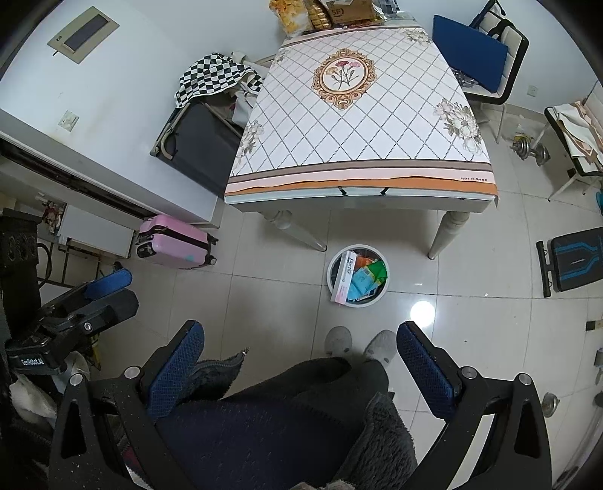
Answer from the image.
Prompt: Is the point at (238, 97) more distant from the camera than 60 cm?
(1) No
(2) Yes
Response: 2

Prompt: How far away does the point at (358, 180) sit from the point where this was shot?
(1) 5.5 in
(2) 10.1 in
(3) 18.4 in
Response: 3

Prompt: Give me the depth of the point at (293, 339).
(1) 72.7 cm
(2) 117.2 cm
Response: 2

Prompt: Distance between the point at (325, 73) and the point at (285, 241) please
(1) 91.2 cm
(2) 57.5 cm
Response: 1

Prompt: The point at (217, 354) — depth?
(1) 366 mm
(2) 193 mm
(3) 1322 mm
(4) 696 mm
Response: 3

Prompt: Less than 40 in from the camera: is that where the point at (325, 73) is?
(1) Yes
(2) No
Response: 1

